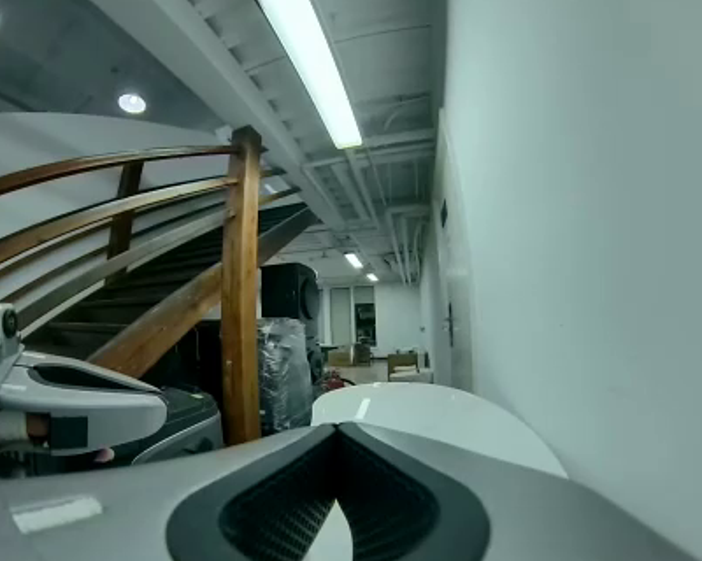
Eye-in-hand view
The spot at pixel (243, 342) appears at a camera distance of 130.7 cm.
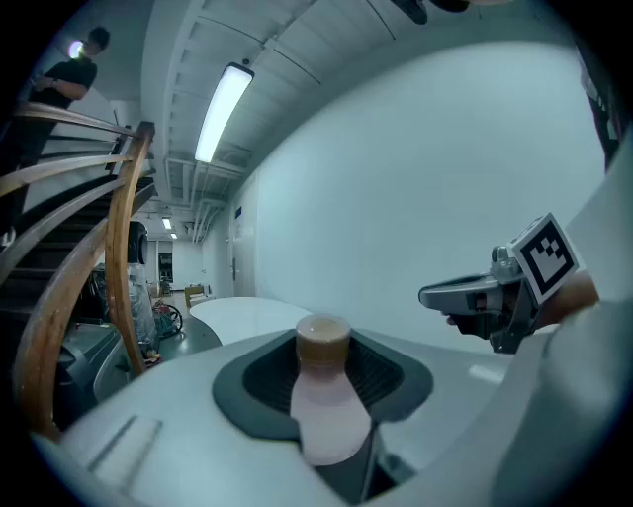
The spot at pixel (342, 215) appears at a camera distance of 72.1 cm.
